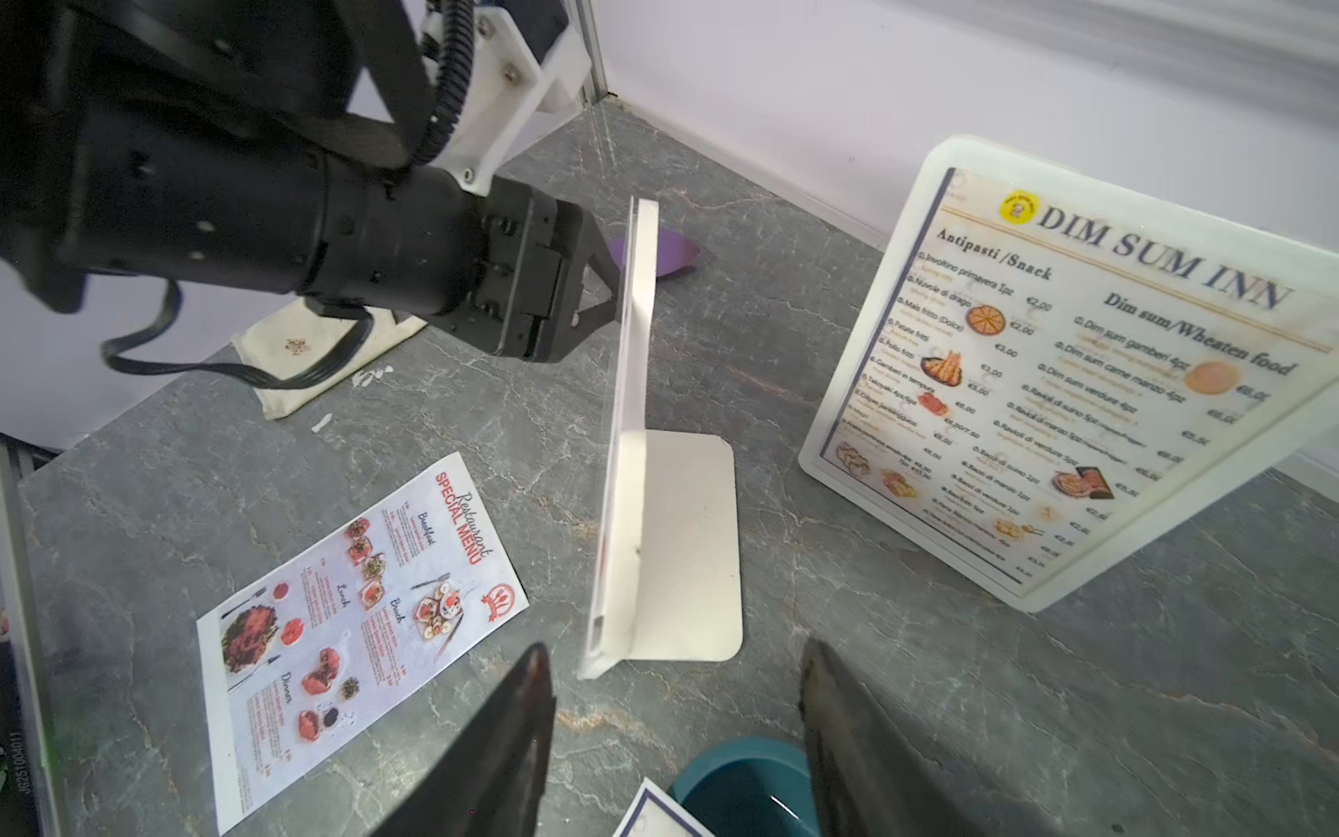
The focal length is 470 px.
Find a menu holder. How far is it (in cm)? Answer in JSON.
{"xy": [1090, 358], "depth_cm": 20.5}
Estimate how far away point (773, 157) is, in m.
0.504
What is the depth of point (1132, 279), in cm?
18.4
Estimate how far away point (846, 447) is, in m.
0.316
